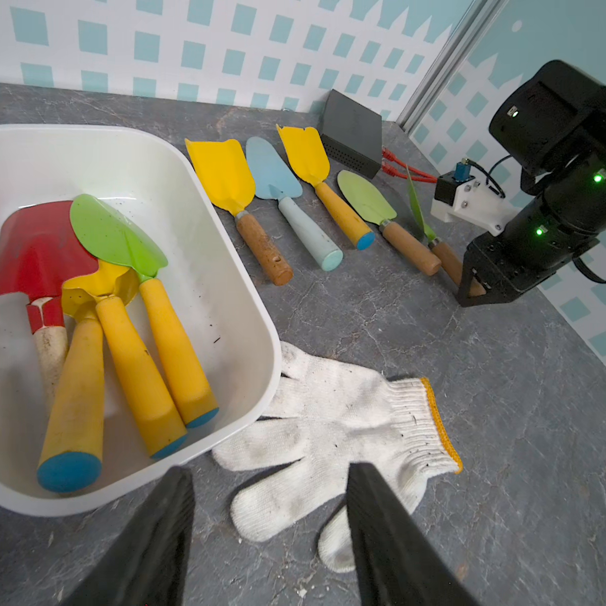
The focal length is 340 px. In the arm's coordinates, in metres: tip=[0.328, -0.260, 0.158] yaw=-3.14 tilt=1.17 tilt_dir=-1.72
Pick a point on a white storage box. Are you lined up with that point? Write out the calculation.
White storage box: at (101, 157)
Where the gripper would land if lowered straight down: (184, 535)
Offset right in the image ≈ -0.111 m
Offset up in the image ≈ 0.236 m
Image right, in the arm's axes = (cos(yaw), sin(yaw)) = (cos(-3.14), sin(-3.14)) = (-1.000, -0.002)
Image up, in the arm's axes = (-sin(yaw), cos(yaw)) = (0.002, -1.000)
Move = offset right · image right + offset up · image up = -0.111 · (-1.000, -0.002) + 0.236 · (0.002, -1.000) = (0.111, -0.236) m
New position = tip + move = (0.328, -0.260) + (0.111, -0.236) = (0.439, -0.496) m
Distance to move = √(0.111² + (-0.236)²) = 0.261 m
Lined up (within 0.02 m)? 0.261 ≥ 0.02, so no
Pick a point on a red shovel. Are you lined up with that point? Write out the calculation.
Red shovel: at (38, 251)
Where the gripper would land if lowered straight down: (184, 535)
Offset right in the image ≈ -0.126 m
Offset up in the image ≈ 0.144 m
Image right, in the arm's axes = (cos(yaw), sin(yaw)) = (cos(-3.14), sin(-3.14)) = (-1.000, -0.002)
Image up, in the arm's axes = (-sin(yaw), cos(yaw)) = (0.002, -1.000)
Move = offset right · image right + offset up · image up = -0.126 · (-1.000, -0.002) + 0.144 · (0.002, -1.000) = (0.126, -0.144) m
New position = tip + move = (0.328, -0.260) + (0.126, -0.144) = (0.454, -0.404) m
Distance to move = √(0.126² + (-0.144)²) = 0.191 m
Lined up (within 0.02 m)? 0.191 ≥ 0.02, so no
